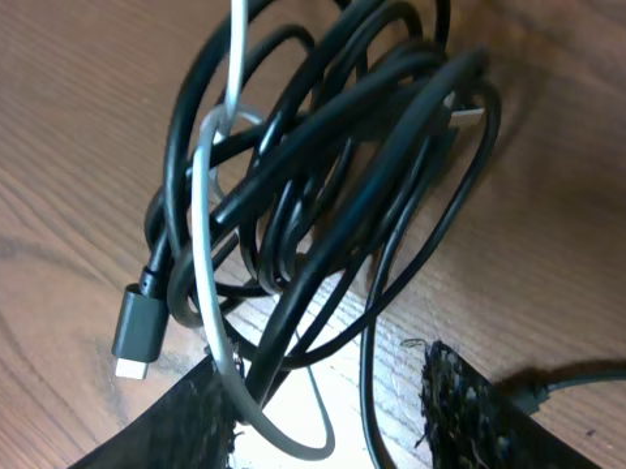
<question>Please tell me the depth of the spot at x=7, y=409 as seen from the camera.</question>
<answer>0.254m</answer>
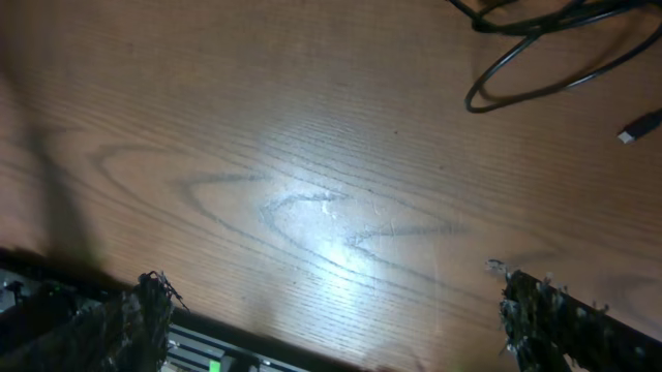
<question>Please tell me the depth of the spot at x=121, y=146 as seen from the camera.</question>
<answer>0.364m</answer>
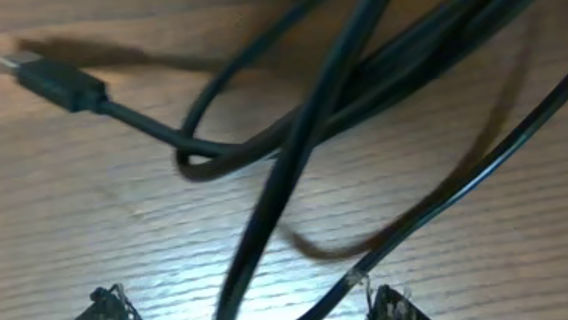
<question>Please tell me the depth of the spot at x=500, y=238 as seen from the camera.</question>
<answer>0.167m</answer>
